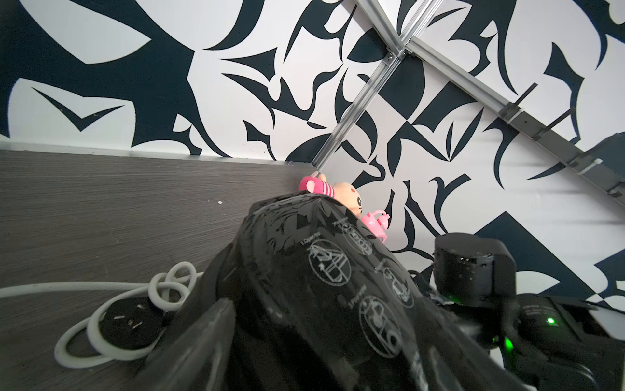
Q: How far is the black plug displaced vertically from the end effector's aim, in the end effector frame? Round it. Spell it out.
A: down eleven centimetres
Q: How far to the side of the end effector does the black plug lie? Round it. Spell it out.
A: left eighteen centimetres
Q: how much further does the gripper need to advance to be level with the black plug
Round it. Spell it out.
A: seven centimetres
